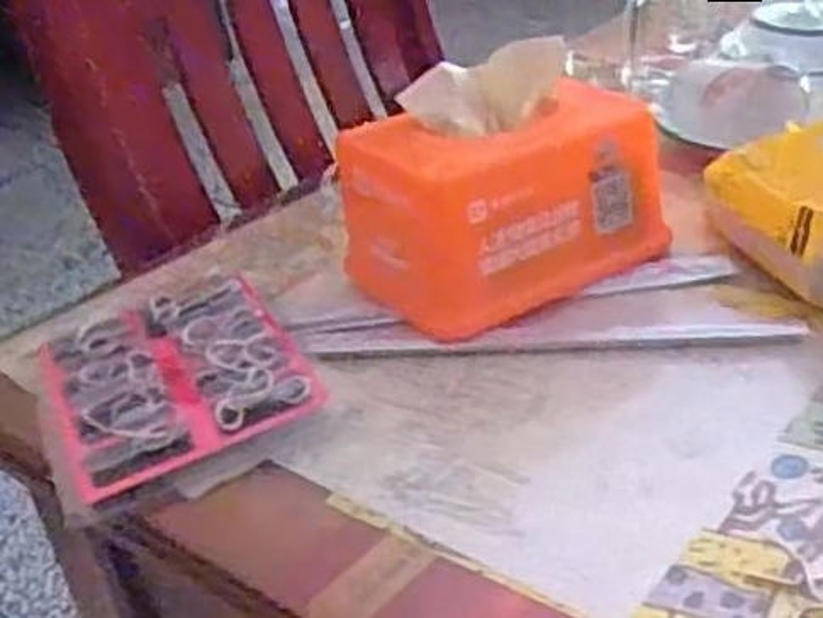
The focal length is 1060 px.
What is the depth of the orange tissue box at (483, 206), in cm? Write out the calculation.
Opposite edges: (344, 259), (656, 128)
True span ≈ 18.4 cm
Apparent span = √((656 − 344)² + (259 − 128)²) = 338 px
Depth = focal length × true span / apparent span = 1060 × 18.4 / 338 = 57.7 cm
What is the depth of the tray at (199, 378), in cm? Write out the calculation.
Opposite edges: (62, 453), (302, 350)
True span ≈ 13.0 cm
Apparent span = √((302 − 62)² + (453 − 350)²) = 261 px
Depth = focal length × true span / apparent span = 1060 × 13.0 / 261 = 52.8 cm
